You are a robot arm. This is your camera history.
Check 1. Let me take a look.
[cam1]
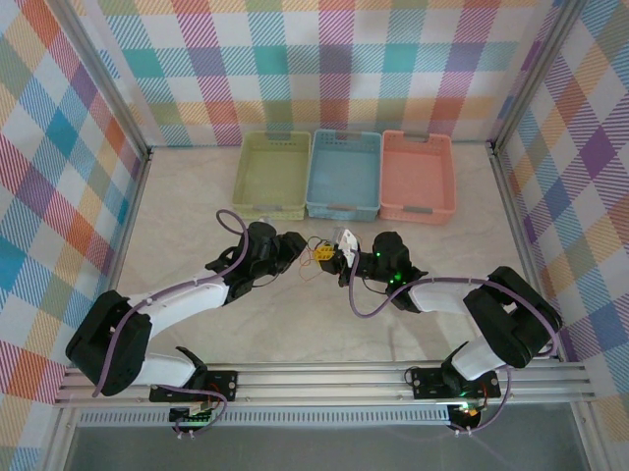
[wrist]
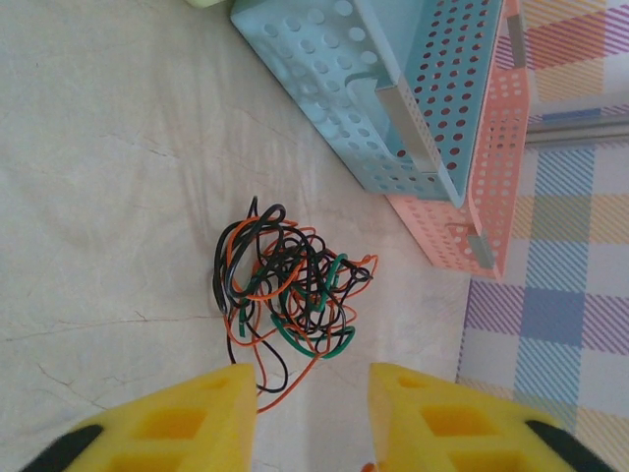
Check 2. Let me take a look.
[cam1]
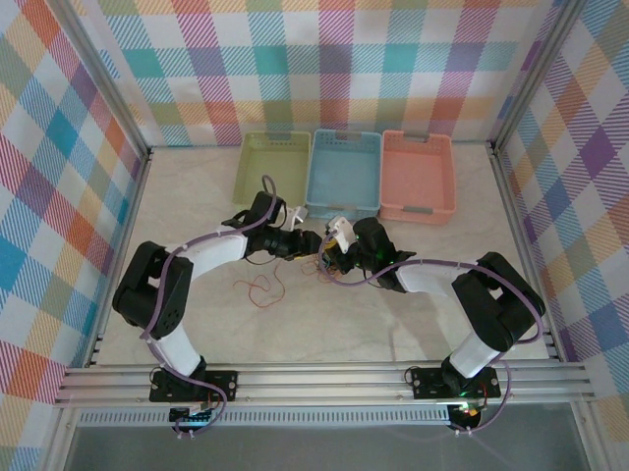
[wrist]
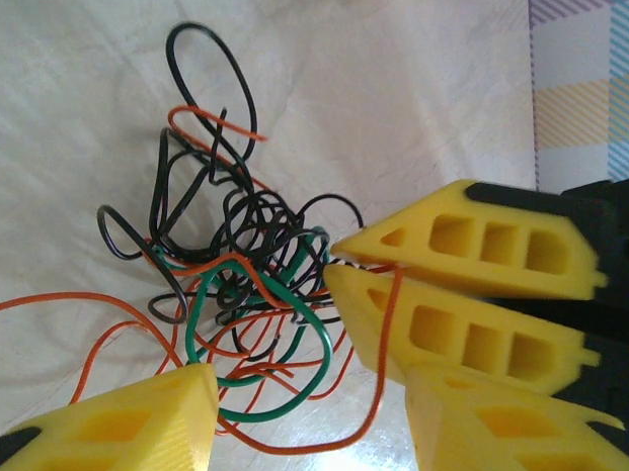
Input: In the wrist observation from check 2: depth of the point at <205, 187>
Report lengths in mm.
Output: Approx. 165 millimetres
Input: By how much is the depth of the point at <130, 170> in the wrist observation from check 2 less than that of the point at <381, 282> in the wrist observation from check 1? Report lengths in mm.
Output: 240 millimetres
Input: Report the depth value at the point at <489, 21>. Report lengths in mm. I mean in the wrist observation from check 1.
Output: Approx. 367 millimetres
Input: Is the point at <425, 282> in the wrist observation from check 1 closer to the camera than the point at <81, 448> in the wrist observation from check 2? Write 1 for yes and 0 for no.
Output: 0
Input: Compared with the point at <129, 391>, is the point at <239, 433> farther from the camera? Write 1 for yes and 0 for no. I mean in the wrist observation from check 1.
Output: 0
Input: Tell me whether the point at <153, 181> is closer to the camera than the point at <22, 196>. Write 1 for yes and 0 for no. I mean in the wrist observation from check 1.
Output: 0
